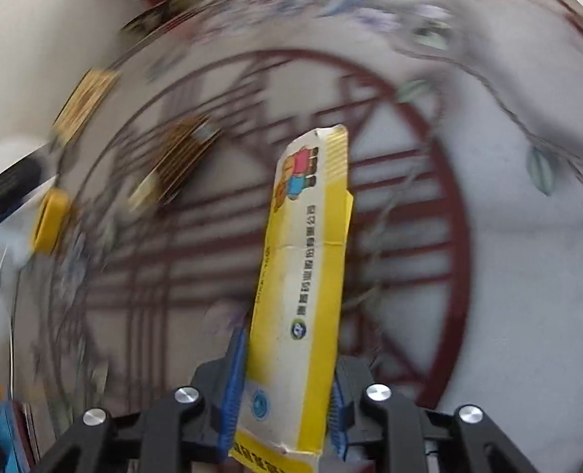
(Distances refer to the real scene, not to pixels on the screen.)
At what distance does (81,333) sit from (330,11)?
1.328ft

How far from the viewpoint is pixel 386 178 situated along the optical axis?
0.556 ft

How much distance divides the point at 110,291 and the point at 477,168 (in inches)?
11.69

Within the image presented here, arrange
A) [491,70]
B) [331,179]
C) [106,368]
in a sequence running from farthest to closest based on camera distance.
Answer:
[106,368]
[491,70]
[331,179]

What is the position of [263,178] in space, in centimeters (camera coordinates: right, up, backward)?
(-1.8, 3.9, -20.6)

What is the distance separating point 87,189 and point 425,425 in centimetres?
40.9

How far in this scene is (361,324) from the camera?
5.90 inches

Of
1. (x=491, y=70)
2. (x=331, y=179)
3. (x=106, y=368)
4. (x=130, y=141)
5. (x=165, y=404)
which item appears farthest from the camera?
(x=130, y=141)

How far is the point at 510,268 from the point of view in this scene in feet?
0.413

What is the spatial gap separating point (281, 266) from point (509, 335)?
0.374ft

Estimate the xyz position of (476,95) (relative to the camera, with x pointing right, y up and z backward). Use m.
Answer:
(0.120, 0.094, -0.160)

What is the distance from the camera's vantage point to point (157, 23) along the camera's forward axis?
0.536m

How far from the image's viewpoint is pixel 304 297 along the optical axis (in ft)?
0.326

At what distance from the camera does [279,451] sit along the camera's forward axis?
0.079 metres

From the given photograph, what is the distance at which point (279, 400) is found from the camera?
0.295 feet

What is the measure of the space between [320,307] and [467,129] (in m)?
0.145

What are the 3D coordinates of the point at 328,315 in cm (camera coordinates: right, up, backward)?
(1.2, -2.5, -9.5)

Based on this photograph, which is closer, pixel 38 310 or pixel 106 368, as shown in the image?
pixel 106 368

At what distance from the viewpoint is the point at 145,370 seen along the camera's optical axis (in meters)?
0.199

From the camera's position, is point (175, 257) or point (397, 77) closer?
point (397, 77)

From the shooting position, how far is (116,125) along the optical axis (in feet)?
1.147

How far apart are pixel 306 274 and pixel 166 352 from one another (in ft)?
0.487

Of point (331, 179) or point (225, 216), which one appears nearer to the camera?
point (331, 179)
